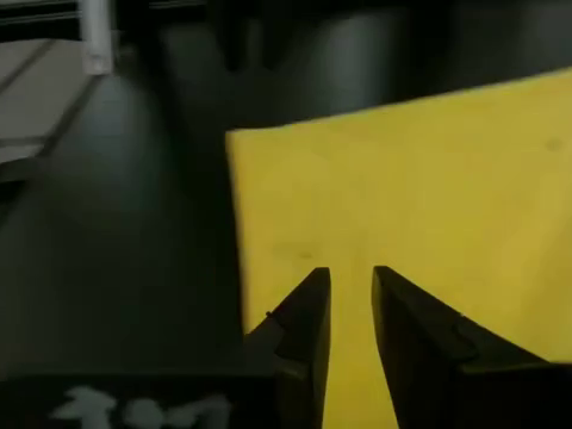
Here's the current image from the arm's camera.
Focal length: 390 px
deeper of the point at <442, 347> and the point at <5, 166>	point at <5, 166>
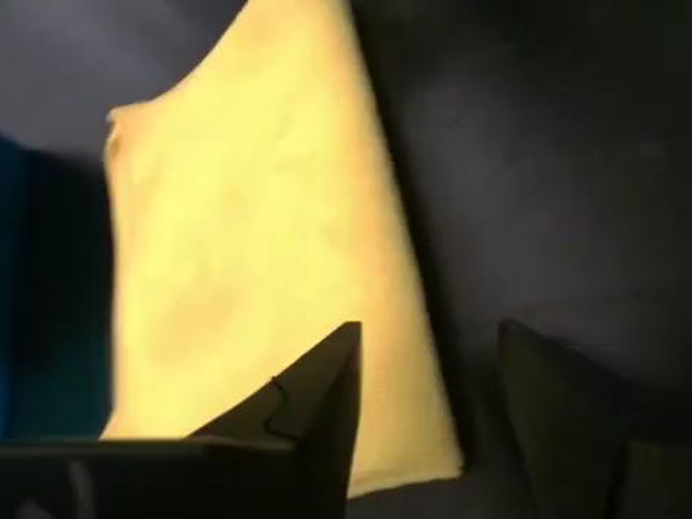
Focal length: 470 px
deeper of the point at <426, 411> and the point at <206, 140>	point at <206, 140>
